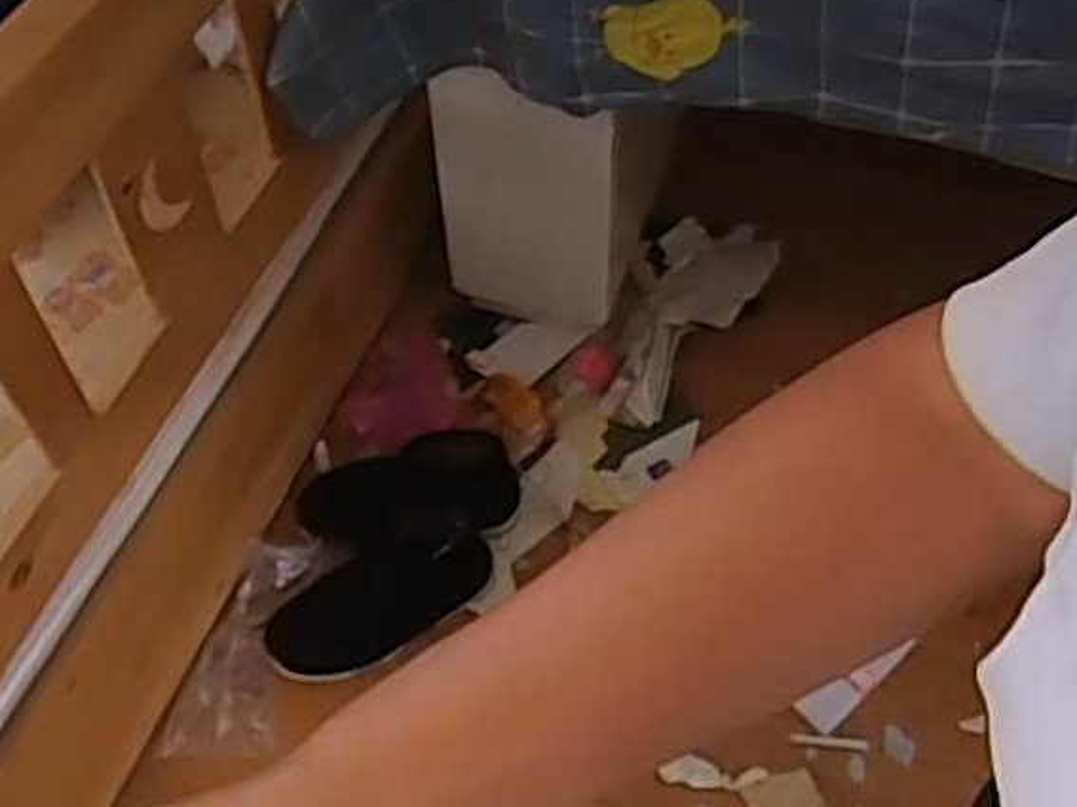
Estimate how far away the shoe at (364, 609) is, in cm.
141.4
